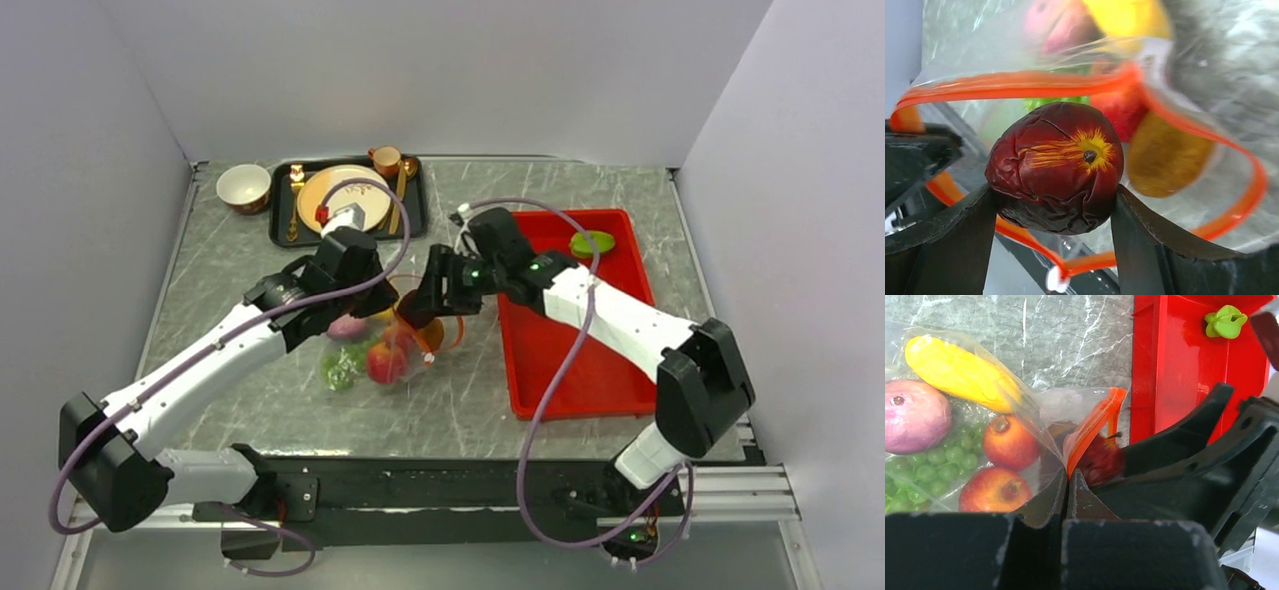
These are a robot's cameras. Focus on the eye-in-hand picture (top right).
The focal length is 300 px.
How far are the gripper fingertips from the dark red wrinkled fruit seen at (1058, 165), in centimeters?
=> Approx. 3.3 cm.
